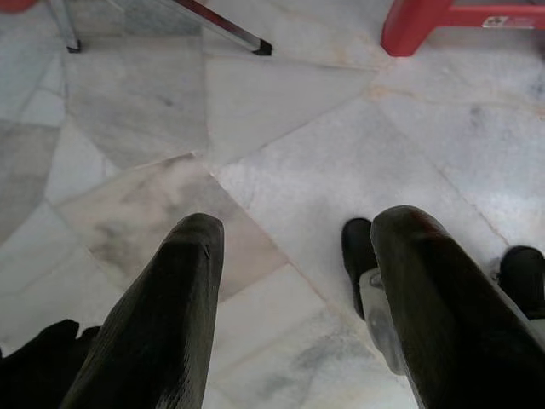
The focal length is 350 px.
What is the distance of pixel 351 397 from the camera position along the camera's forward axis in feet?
2.157

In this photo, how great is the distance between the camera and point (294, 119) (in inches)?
26.50

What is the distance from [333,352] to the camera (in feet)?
2.169

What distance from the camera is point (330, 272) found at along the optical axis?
26.06 inches

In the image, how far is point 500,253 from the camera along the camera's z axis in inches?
24.83

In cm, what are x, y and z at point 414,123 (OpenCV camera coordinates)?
(26.2, -15.3, 64.7)

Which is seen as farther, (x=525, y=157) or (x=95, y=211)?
(x=95, y=211)

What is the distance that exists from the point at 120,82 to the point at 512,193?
798 mm

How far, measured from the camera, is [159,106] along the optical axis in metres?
0.708

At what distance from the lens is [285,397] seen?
67.3 centimetres

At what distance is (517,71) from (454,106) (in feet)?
0.413

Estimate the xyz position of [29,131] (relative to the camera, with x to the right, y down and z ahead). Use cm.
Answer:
(-53.5, -15.9, 75.1)

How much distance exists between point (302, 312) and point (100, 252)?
1.440 feet

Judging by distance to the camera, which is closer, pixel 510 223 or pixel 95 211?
pixel 510 223

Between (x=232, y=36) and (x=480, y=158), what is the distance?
500 mm

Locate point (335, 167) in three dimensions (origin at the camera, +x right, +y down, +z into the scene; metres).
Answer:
(0.117, -0.071, 0.663)

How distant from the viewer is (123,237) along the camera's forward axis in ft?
2.361

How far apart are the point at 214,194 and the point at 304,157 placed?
0.193 m

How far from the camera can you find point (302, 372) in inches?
26.33

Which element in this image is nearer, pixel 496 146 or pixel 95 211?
pixel 496 146

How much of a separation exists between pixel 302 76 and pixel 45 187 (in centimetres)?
59.4
